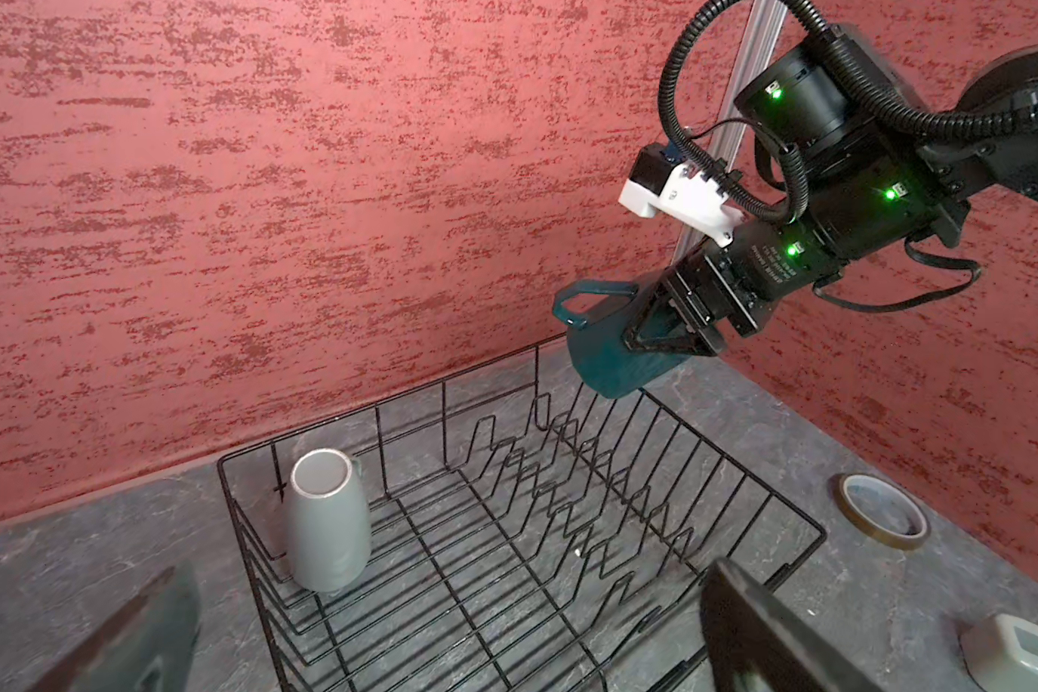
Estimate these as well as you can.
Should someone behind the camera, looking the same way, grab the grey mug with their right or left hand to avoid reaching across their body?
left
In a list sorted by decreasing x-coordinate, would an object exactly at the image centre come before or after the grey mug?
before
